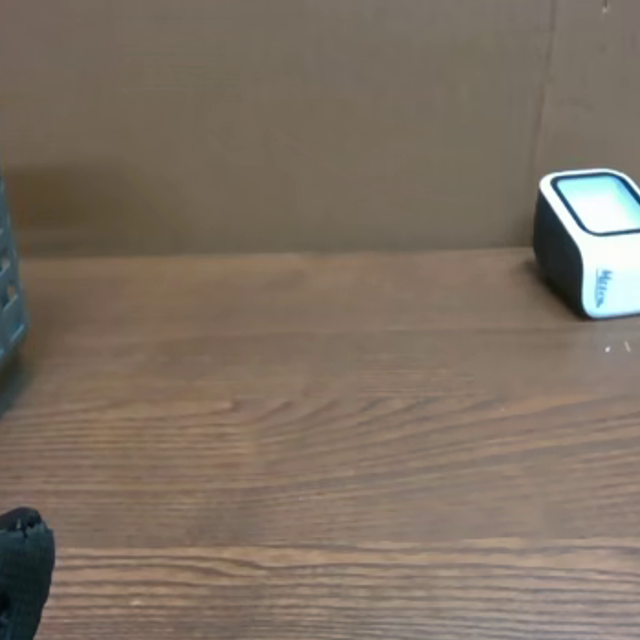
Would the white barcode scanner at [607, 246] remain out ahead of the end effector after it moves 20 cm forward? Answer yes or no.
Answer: yes
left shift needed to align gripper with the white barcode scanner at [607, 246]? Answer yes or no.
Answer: no
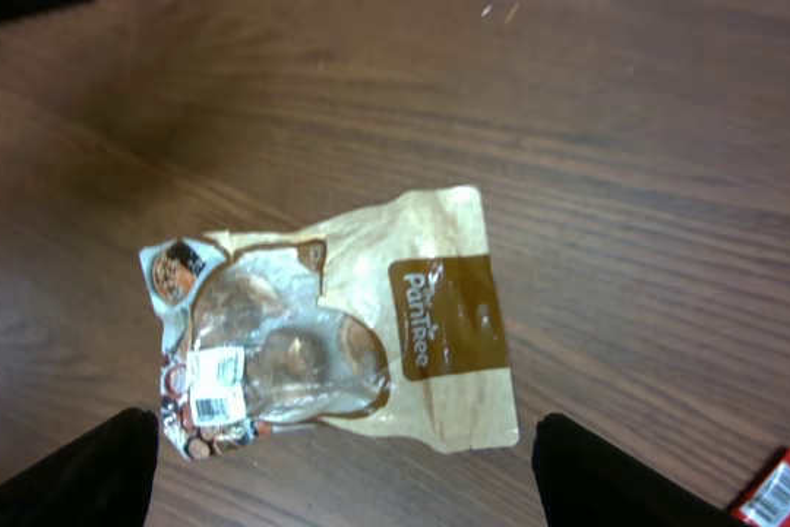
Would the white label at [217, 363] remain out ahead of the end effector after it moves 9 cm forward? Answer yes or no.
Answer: yes
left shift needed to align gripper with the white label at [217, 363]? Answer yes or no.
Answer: yes
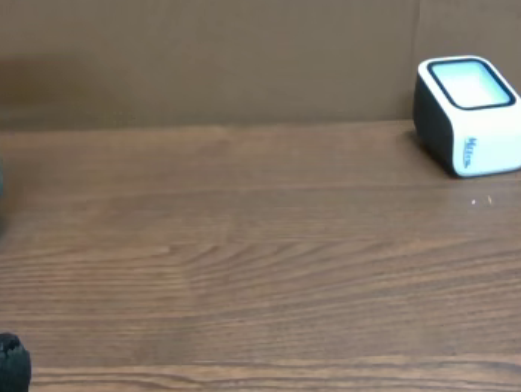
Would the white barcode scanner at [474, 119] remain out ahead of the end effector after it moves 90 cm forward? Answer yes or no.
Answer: no
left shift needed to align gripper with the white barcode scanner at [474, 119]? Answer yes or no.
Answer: no
